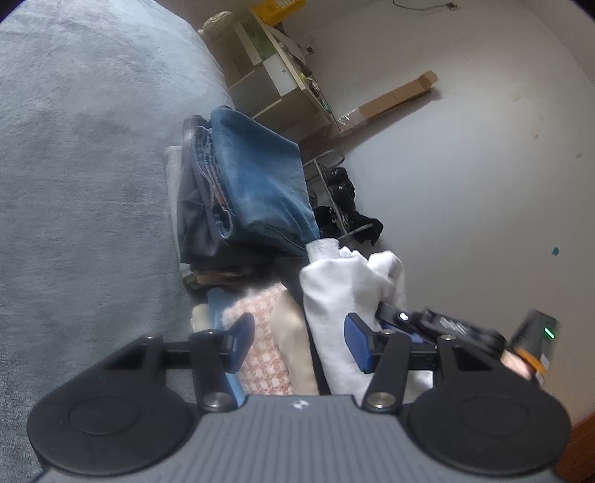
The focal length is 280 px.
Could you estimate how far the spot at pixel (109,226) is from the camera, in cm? About 27.4 cm.
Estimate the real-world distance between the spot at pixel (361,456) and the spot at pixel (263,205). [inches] About 11.0 in.
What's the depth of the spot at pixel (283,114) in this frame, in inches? About 50.8 in.
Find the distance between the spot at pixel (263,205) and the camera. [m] About 0.301 m.
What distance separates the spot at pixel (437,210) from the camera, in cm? About 135.3 cm.
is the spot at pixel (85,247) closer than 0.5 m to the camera Yep.
